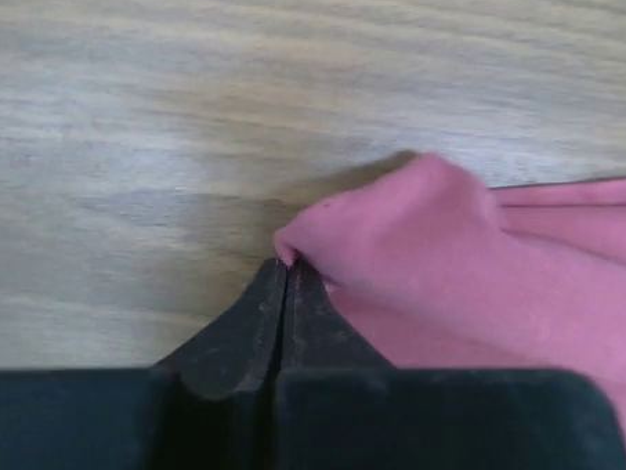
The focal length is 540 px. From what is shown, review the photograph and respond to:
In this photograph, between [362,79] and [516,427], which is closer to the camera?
[516,427]

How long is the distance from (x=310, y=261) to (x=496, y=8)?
0.289 feet

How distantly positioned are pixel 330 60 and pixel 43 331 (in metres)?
0.11

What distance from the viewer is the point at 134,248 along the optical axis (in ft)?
0.49

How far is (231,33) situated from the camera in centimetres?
14.2

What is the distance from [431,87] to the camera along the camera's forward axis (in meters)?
0.15

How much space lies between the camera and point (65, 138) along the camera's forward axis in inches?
5.56

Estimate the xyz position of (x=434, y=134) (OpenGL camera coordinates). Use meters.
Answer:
(0.035, 0.029, -0.153)

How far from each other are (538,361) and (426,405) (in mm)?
143

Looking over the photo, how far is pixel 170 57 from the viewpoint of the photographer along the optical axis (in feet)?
0.46

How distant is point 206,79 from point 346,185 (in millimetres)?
48

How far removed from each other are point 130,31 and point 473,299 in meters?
0.12

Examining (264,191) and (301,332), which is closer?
(301,332)

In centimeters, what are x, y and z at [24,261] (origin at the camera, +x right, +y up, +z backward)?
(-7.8, -0.7, -14.5)

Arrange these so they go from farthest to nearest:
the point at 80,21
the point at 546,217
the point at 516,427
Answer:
the point at 546,217
the point at 80,21
the point at 516,427

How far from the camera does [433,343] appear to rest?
6.27 inches

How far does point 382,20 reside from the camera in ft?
0.48

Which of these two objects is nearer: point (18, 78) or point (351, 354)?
point (351, 354)

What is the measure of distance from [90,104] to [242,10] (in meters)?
0.05

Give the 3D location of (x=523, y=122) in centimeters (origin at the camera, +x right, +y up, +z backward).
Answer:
(6.1, 3.3, -15.5)

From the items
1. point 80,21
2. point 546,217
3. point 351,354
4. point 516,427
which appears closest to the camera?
point 516,427

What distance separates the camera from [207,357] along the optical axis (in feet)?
0.27

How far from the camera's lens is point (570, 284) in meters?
0.15
